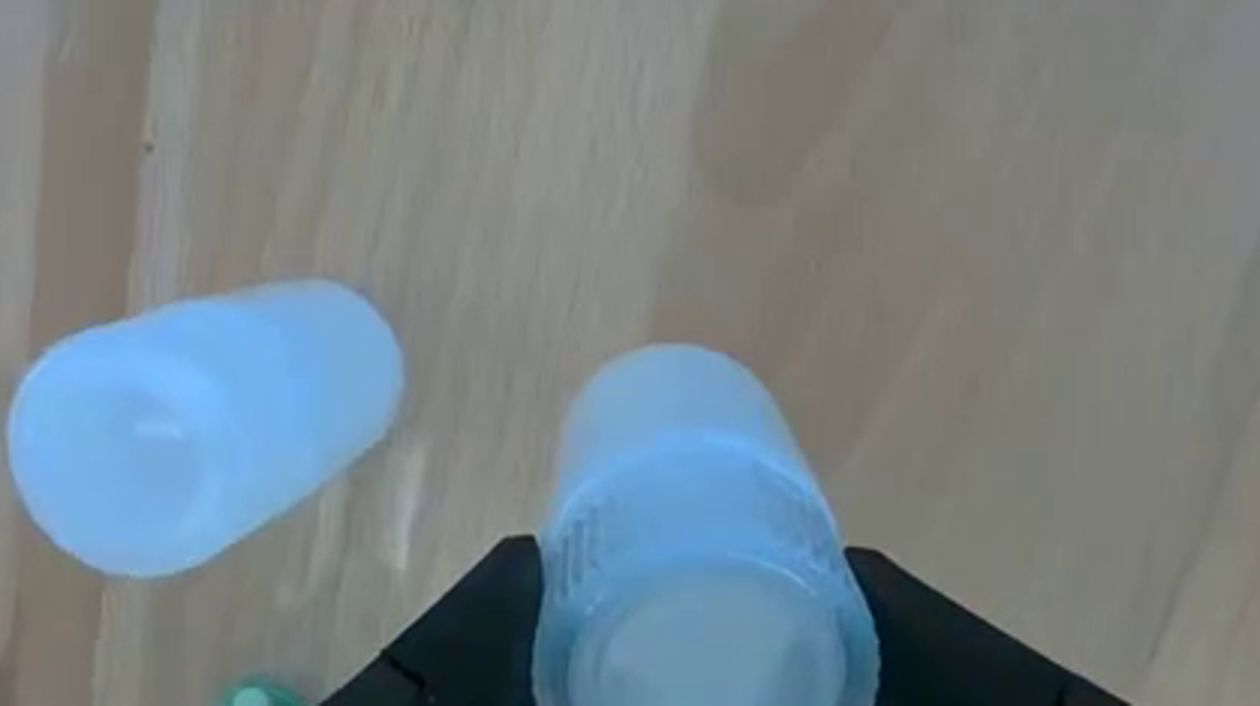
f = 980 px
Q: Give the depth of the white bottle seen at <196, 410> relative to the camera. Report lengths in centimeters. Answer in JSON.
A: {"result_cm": 11.7}
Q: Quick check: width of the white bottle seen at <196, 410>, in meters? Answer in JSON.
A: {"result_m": 0.032}
